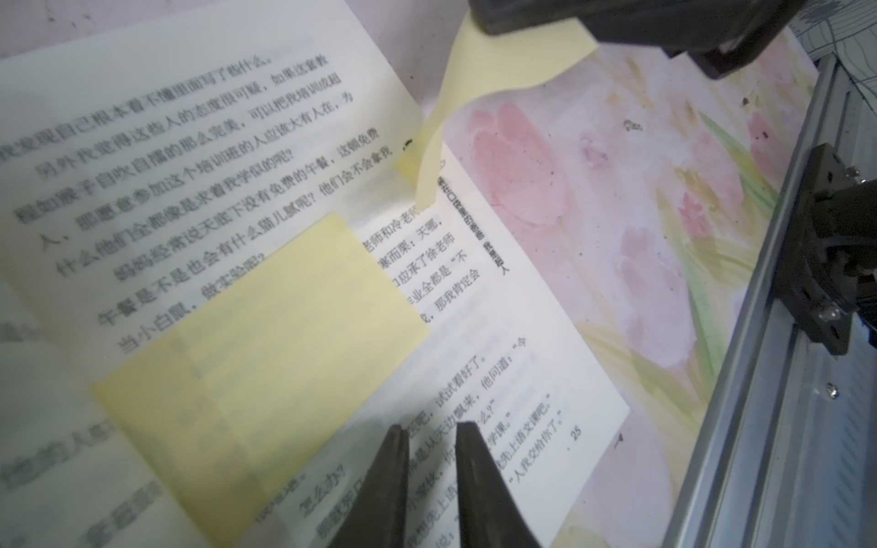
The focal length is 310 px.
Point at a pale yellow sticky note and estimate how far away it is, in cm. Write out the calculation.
Position in the image: (229, 402)
Edges: (213, 300), (326, 441)
Size in pixels = sqrt((326 - 213)^2 + (441 - 300)^2) = 181 px
Physical size ≈ 5.3 cm
Distance = focal length * physical size / size in pixels = 310 * 5.3 / 181 = 9.1 cm
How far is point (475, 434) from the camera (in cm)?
8.7
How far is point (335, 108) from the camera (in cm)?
12.0
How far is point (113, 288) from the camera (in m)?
0.09
